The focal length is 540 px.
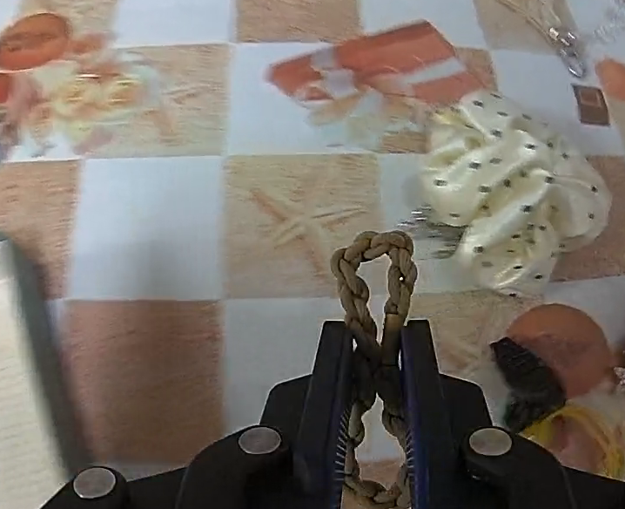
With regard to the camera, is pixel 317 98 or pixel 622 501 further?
pixel 317 98

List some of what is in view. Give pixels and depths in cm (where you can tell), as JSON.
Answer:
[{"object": "cream dotted scrunchie", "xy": [512, 188], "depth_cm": 17.8}, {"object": "tan braided bracelet", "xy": [374, 275]}, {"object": "checkered table", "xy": [285, 14], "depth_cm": 25.9}]

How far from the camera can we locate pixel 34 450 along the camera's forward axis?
0.180m

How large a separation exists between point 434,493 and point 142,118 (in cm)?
21.5

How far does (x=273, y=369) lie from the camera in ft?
0.660

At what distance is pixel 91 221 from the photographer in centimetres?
21.8

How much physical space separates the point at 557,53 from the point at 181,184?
0.692 ft

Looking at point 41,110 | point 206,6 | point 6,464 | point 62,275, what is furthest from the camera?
point 206,6

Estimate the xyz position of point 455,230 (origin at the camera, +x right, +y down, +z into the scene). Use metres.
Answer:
(0.061, -0.010, 0.223)

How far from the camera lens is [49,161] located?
226 millimetres

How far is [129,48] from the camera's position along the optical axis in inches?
9.78

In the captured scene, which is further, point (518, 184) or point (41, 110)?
point (41, 110)

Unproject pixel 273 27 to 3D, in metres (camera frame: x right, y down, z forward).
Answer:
(-0.022, -0.114, 0.256)

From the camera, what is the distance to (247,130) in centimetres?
23.5

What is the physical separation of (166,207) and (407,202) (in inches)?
4.05

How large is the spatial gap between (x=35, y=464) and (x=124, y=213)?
11.1 centimetres

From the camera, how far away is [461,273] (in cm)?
21.7

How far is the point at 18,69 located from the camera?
0.242m
